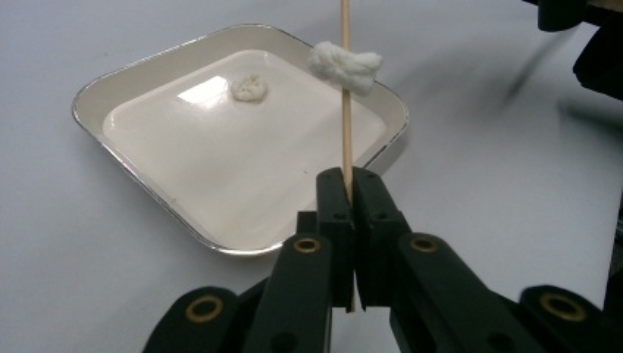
The distance from the camera to the surface at (80, 52) is 224 millimetres.
The z-distance from the camera to the tray at (149, 75) is 199 millimetres.
The distance between the lens and the surface at (403, 240) is 70 millimetres.
The surface at (400, 108) has a depth from the camera of 200 millimetres.
Weighing the surface at (384, 186) against the surface at (138, 36) for camera distance, the nearer is the surface at (384, 186).
Taking depth into account, the surface at (384, 186) and the tray at (149, 75) are 176 millimetres apart.
